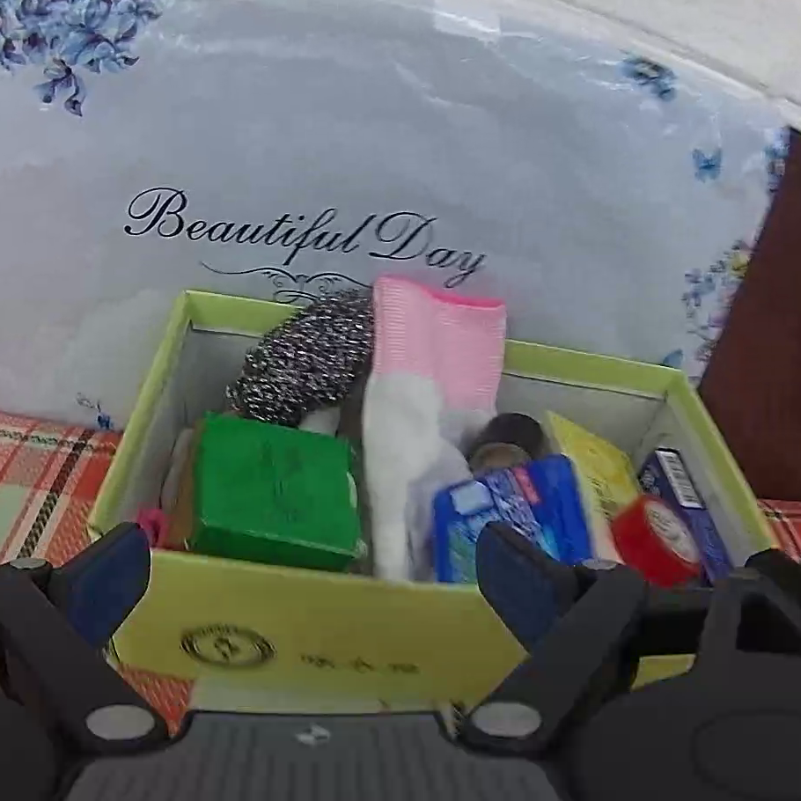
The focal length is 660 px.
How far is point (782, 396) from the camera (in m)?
0.348
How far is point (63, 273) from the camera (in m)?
0.317
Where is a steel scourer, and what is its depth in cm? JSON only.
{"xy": [312, 349], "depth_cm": 29.4}
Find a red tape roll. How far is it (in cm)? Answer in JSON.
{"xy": [656, 534], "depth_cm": 24.3}
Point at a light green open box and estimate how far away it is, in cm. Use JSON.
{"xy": [321, 635], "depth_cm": 21.7}
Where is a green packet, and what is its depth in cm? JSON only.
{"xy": [273, 490], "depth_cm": 24.6}
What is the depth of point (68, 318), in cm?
33.3
